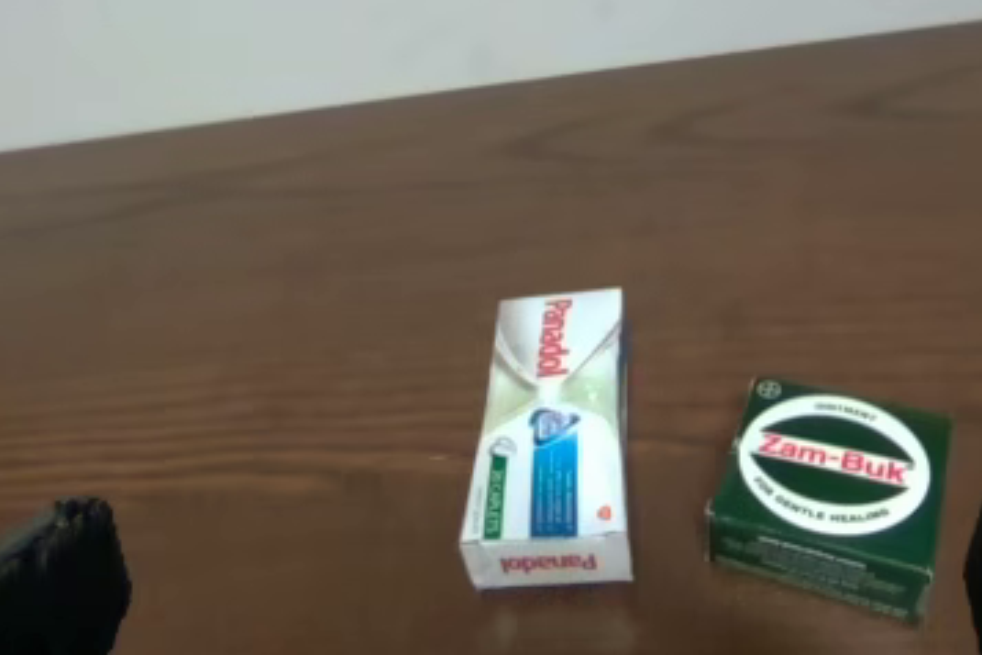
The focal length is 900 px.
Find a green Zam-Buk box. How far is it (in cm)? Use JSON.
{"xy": [832, 491], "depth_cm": 26.3}
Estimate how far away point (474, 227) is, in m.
0.464
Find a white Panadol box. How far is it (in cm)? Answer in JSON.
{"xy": [546, 521], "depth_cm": 26.8}
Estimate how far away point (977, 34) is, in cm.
57.0
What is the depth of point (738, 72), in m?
0.572
